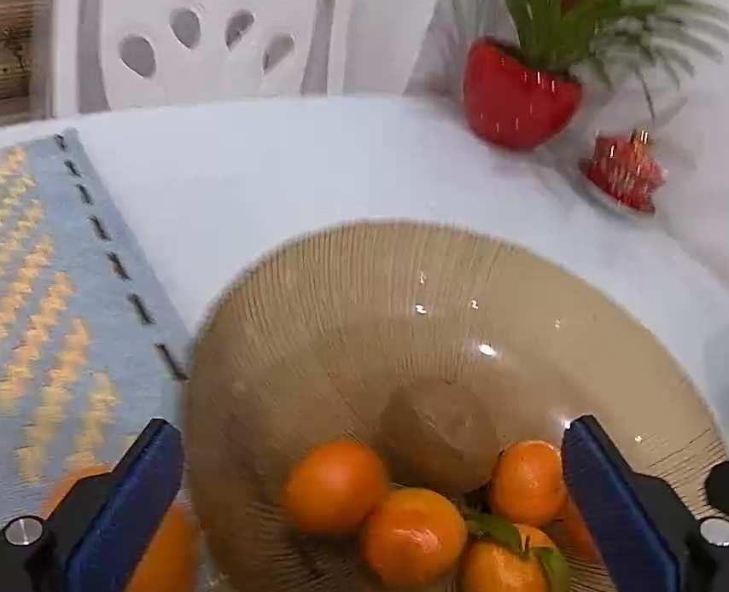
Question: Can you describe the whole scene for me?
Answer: A large tan bowl holding orange citrus fruits, some green leaves and a round brown item sits on a white table. A blue and yellow woven cloth lies to the left, and a plant in a red pot and a small red ornament stand toward the back right. Two dark blue gripper fingers reach in from the bottom corners, with an orange object partly hidden behind the left one.

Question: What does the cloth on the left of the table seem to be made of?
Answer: It seems to be made of woven fabric.

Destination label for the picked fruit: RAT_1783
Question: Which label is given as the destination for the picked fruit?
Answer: RAT_1783

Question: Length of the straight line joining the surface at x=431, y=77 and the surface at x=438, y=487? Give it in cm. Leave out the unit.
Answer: 59.2

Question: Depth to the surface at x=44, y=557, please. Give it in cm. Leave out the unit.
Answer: 6.5

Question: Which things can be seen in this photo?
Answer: A tan bowl, several oranges, a round brown item, a red pot with a green plant, a small red ornament, a blue and yellow woven cloth, a white table and part of a white chair are in view, along with the gripper's fingers.

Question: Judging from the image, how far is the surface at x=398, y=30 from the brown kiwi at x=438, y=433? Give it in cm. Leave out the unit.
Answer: 58.8

